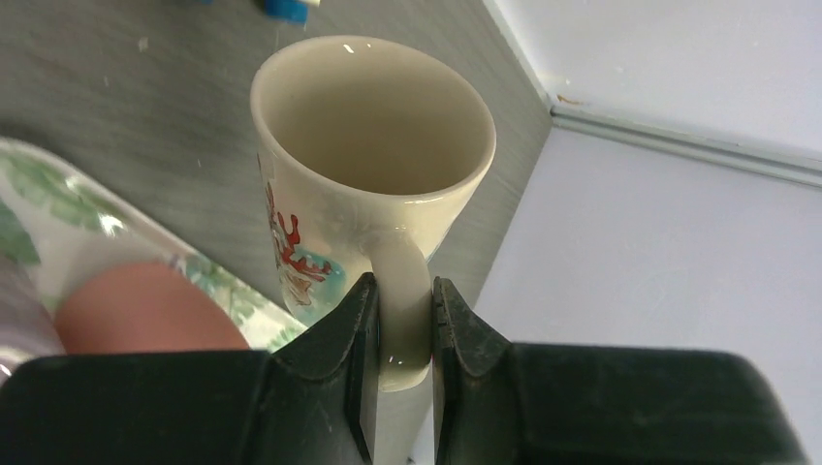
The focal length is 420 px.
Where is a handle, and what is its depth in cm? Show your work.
Position in the image: (397, 259)
Endpoints: (396, 232), (410, 387)
Span in pixels = sqrt((410 - 396)^2 + (387 - 232)^2) = 156 px
Actual span ≈ 5.1 cm
Depth = focal length * actual span / span in pixels = 420 * 5.1 / 156 = 13.7 cm
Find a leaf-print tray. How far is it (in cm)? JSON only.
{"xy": [76, 232], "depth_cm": 23.2}
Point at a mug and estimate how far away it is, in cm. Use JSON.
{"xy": [375, 123], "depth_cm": 19.2}
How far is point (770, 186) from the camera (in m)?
0.603
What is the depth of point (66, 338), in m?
0.224
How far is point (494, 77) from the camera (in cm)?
53.4
